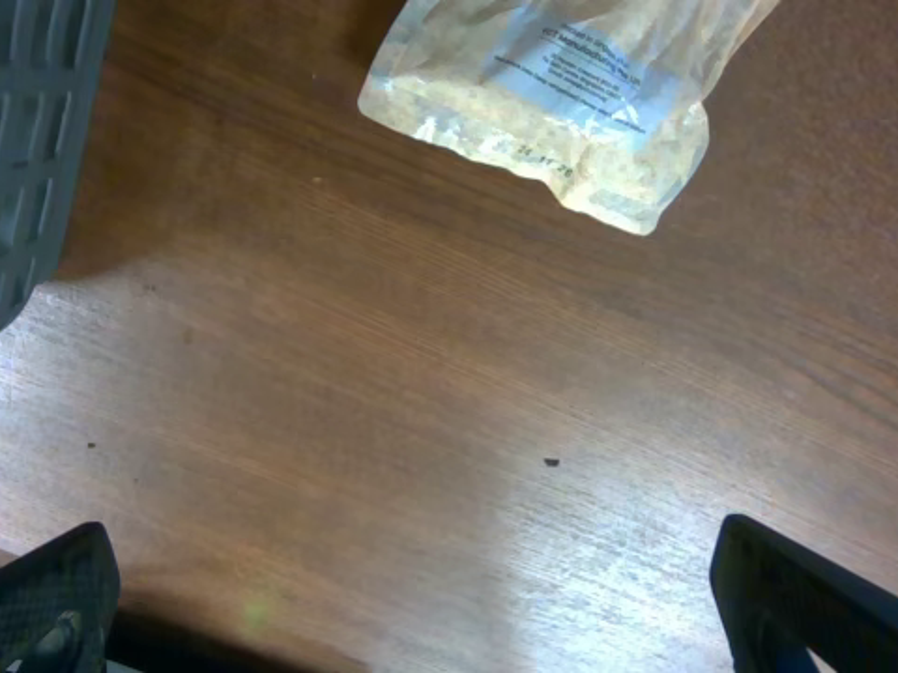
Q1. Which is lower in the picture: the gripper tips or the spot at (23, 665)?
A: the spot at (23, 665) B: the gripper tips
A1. A

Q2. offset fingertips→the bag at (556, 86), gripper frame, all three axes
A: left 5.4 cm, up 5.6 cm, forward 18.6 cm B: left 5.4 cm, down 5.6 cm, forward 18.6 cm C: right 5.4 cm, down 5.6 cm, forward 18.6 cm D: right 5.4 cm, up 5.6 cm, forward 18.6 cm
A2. D

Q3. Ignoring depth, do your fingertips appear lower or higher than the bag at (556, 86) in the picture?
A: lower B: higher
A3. A

